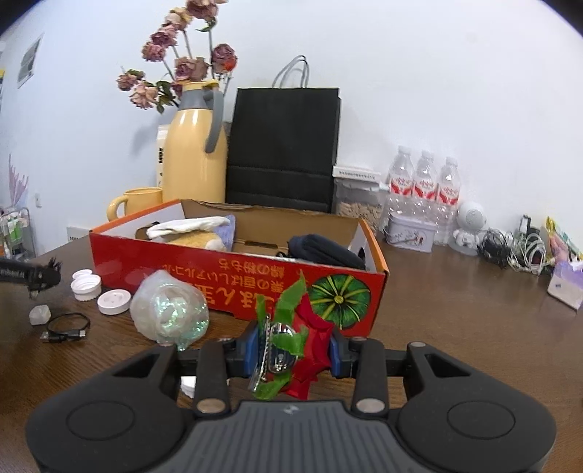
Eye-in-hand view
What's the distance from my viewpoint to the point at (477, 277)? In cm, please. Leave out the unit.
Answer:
43.2
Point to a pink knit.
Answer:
not in this picture
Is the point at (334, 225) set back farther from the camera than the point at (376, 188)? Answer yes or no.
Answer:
no
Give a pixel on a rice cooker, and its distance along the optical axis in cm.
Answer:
can't see any rice cooker
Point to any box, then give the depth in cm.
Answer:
(237, 269), 23.4 centimetres
